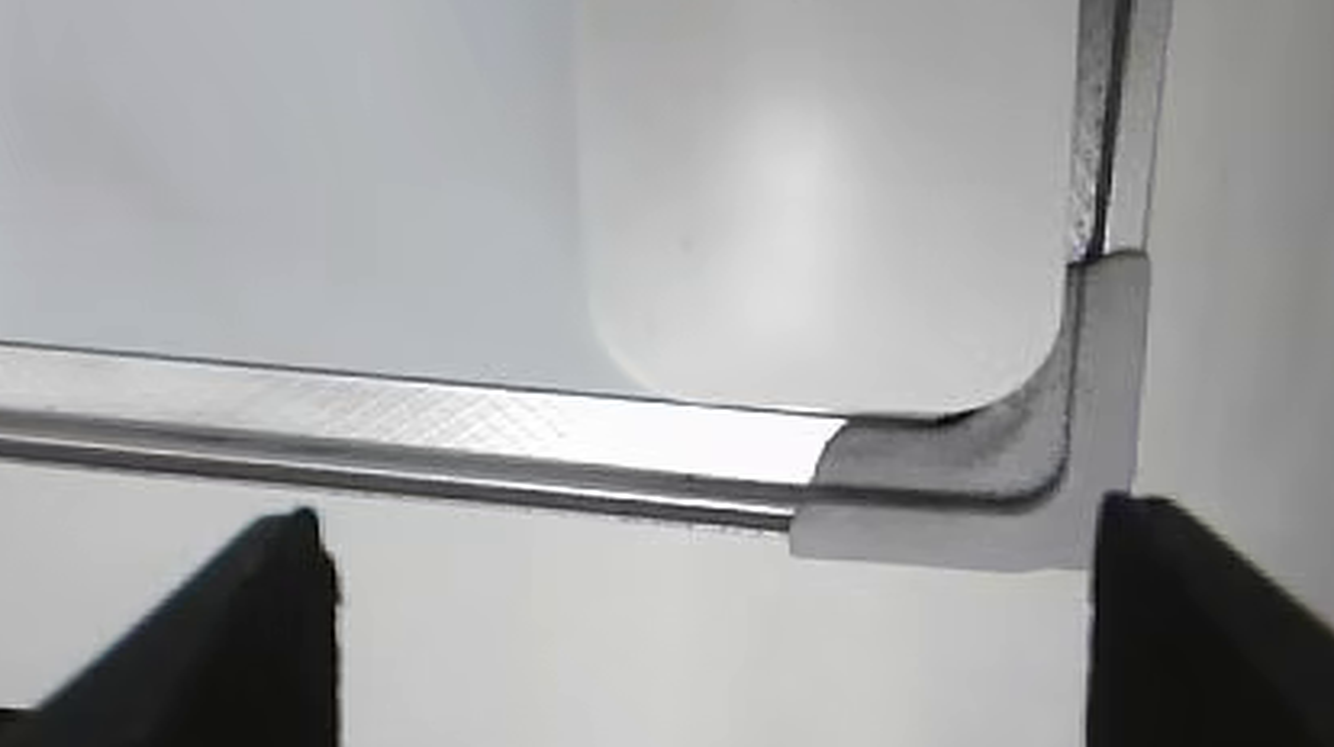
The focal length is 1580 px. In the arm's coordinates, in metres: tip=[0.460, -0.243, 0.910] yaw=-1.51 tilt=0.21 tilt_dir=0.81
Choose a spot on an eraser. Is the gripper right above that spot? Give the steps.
Eraser: pixel (826, 49)
Spot straight below the gripper: (785, 303)
Offset right in the picture ~ 0.005 m
Offset up in the picture ~ 0.033 m
Picture right, in the arm's axes = (cos(yaw), sin(yaw)) = (cos(-1.51), sin(-1.51)) = (0.061, -0.998)
Picture up, in the arm's axes = (-sin(yaw), cos(yaw)) = (0.998, 0.061)
Move = offset right * picture right + offset up * picture up = 0.005 * (0.061, -0.998) + 0.033 * (0.998, 0.061) = (0.033, -0.003) m
Target = tip + move = (0.460, -0.243) + (0.033, -0.003) = (0.493, -0.246) m
Length of the move = sqrt(0.033**2 + (-0.003)**2) = 0.033 m
Lined up (within 0.02 m)? 0.033 >= 0.02, so no
